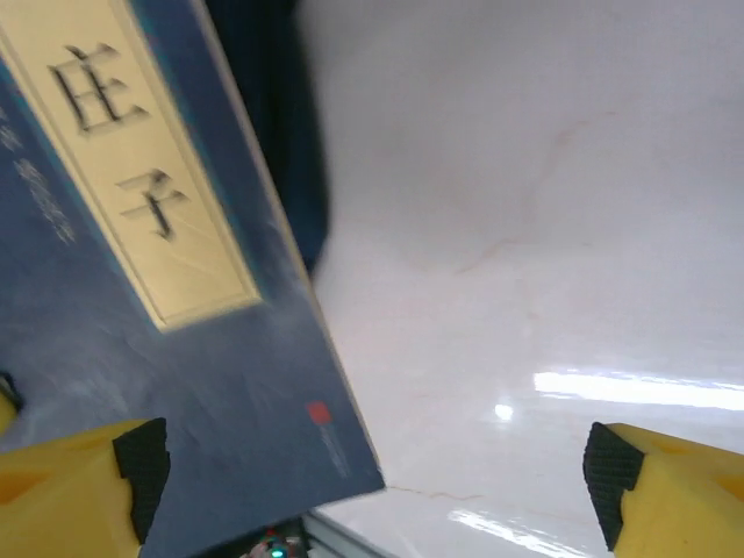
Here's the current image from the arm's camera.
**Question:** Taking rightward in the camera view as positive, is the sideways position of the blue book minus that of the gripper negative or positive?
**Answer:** negative

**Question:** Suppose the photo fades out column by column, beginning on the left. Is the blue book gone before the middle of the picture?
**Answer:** yes

